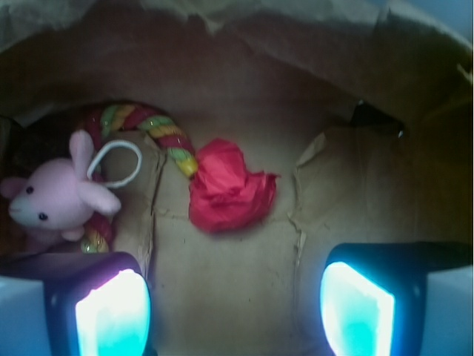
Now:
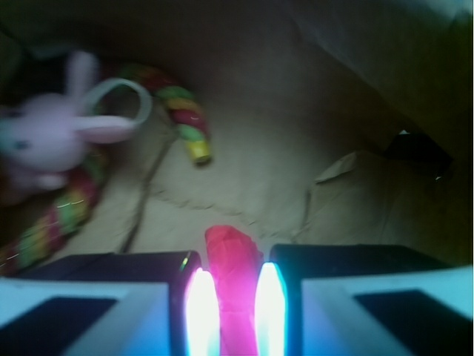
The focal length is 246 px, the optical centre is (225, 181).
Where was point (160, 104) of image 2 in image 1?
[146, 135]
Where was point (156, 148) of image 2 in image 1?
[152, 174]
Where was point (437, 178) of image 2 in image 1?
[399, 134]
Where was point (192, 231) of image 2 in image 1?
[204, 237]
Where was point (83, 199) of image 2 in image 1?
[101, 238]
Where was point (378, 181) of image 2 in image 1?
[350, 150]
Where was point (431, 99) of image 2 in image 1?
[371, 81]
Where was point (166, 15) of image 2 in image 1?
[129, 61]
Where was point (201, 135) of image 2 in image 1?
[188, 153]
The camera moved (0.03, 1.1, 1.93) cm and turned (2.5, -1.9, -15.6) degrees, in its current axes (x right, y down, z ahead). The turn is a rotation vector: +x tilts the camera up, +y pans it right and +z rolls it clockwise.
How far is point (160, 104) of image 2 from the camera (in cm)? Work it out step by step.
Same point in image 1: (146, 135)
Lens distortion: small
With the camera's turn undone = (146, 135) rotated by (-2.5, 1.9, 15.6) degrees = (169, 128)
Disparity in y = 128 − 104 = 24 px
Pixels from centre = 128 − 181 = -53 px
Depth = (focal length × move down − pixels from centre × move ahead) / disparity = (246 × 1.1 − (-53) × 1.93) / 24 = (270.6 − (-102.29)) / 24 = 372.89 / 24 = 15.5 cm
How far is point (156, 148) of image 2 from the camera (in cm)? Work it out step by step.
Same point in image 1: (152, 174)
Lens distortion: small
With the camera's turn undone = (152, 174) rotated by (-2.5, 1.9, 15.6) degrees = (164, 167)
Disparity in y = 167 − 148 = 19 px
Pixels from centre = 167 − 181 = -14 px
Depth = (focal length × move down − pixels from centre × move ahead) / disparity = (246 × 1.1 − (-14) × 1.93) / 19 = (270.6 − (-27.02)) / 19 = 297.62 / 19 = 15.7 cm
